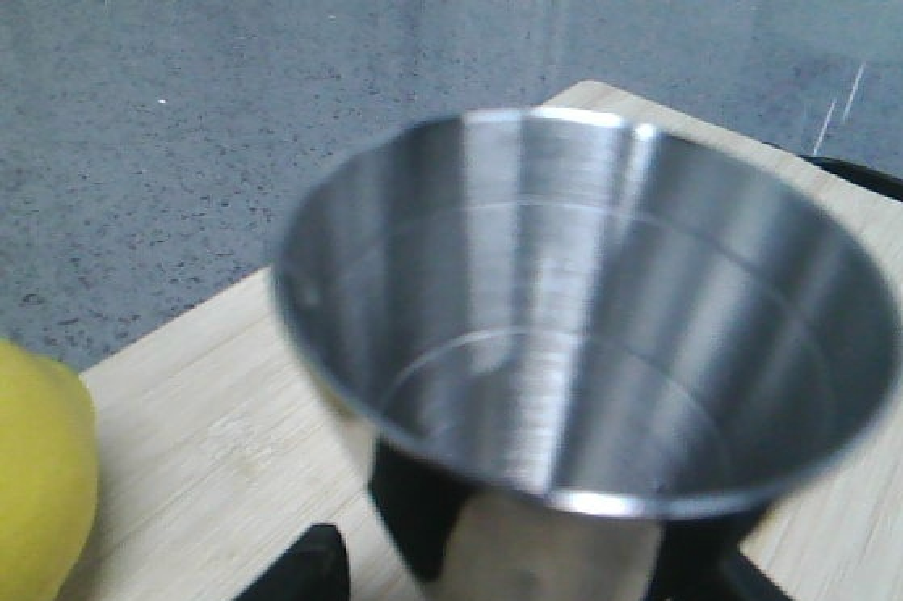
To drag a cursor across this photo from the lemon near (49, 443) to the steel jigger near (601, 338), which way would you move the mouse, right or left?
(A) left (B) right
(B)
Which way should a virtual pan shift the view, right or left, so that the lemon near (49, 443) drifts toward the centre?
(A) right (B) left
(B)
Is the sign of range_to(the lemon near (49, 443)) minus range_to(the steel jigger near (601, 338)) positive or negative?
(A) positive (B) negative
(A)
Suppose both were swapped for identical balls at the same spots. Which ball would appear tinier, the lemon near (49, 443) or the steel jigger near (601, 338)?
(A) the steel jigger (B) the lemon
(B)
